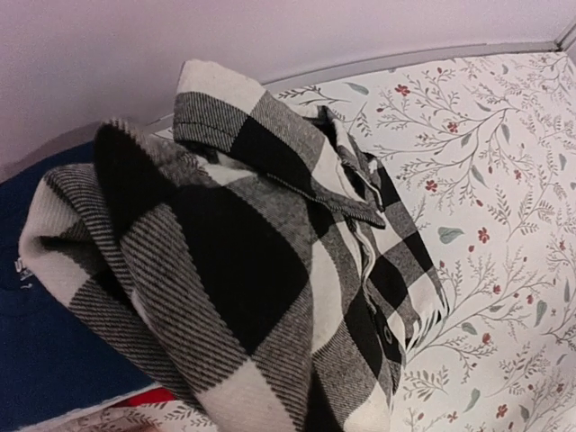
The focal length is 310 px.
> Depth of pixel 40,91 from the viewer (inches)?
~8 inches.
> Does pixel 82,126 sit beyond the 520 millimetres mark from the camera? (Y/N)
N.
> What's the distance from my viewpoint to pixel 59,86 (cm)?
~22 centimetres.
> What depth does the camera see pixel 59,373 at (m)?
~0.15 metres.
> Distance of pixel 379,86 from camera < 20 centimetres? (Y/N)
N.
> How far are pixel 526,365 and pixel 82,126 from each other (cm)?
~56 centimetres.
